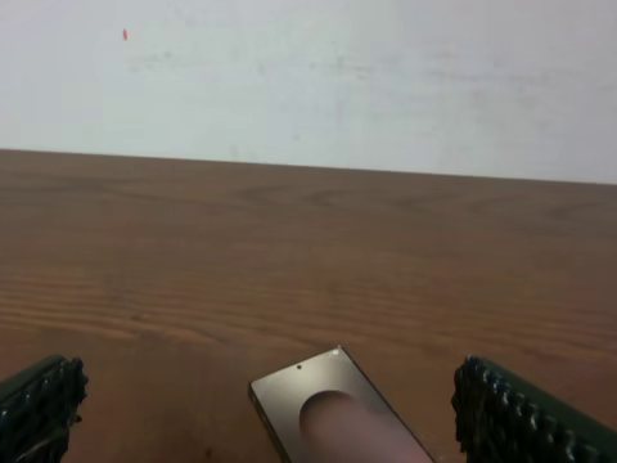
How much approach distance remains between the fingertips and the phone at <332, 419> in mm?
Around 110 mm

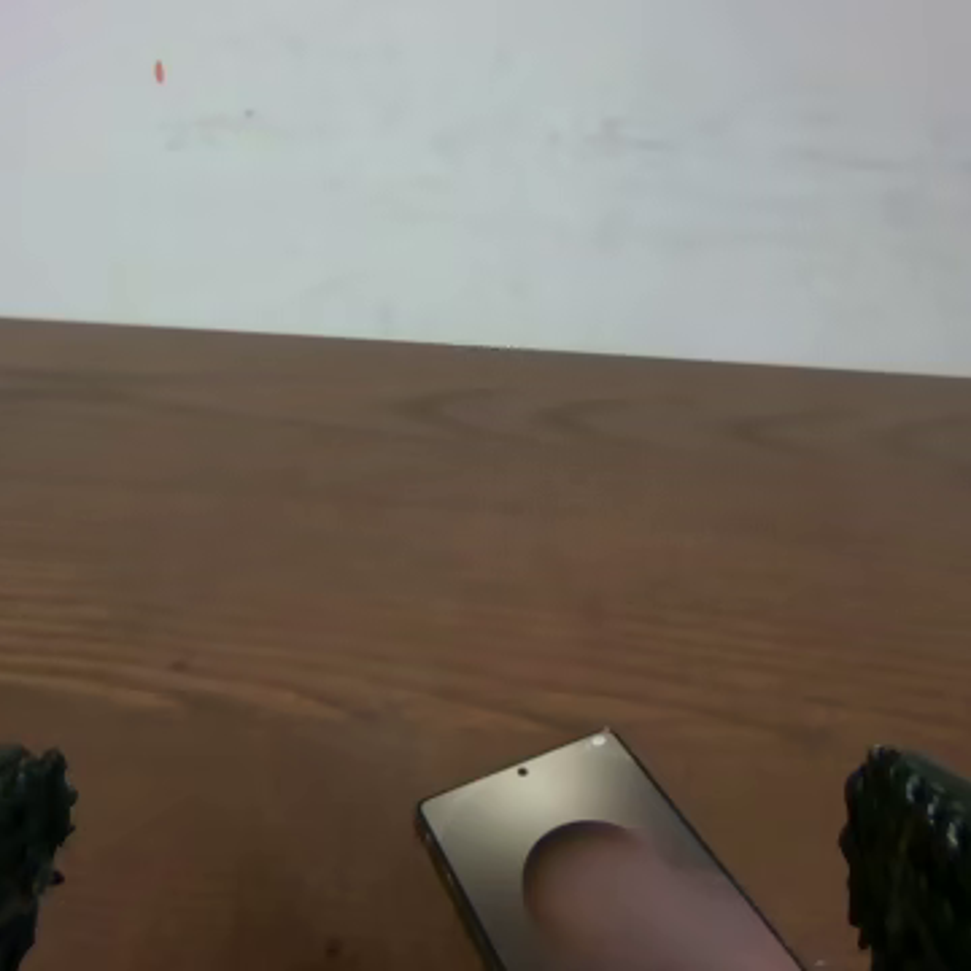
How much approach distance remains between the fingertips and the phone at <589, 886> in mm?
Around 108 mm

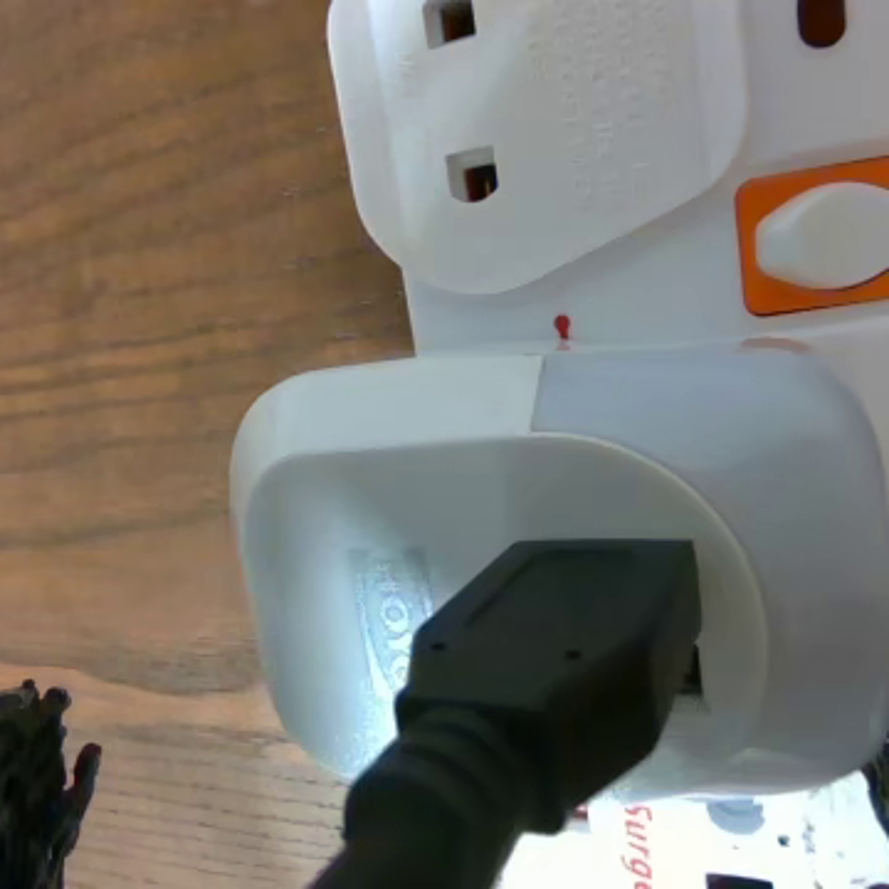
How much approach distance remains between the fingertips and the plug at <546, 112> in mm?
Around 26 mm

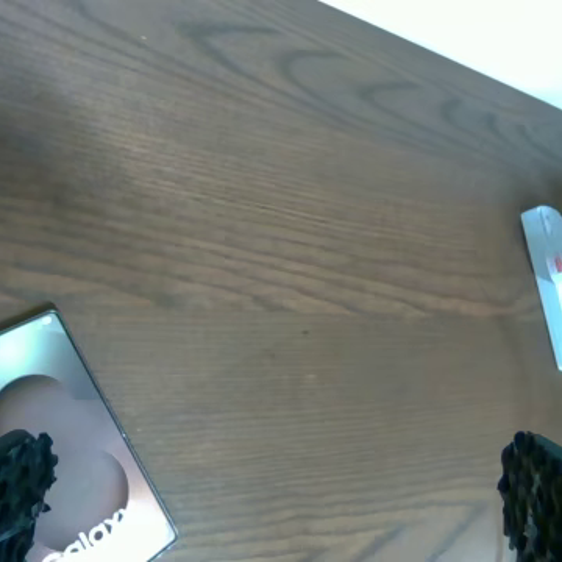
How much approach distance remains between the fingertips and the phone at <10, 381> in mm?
Around 162 mm

